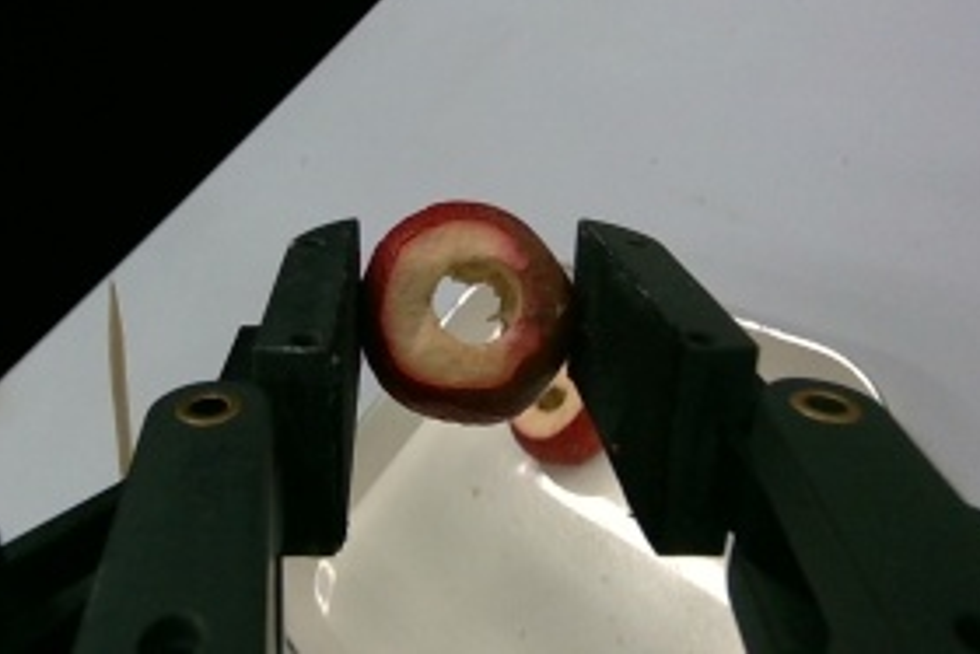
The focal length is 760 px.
In reality, the fruit side-on at (460, 382) is 25mm wide.
The camera is separated from the fruit side-on at (460, 382) by 92mm.
The estimated depth of the white tray from the camera is 223mm.
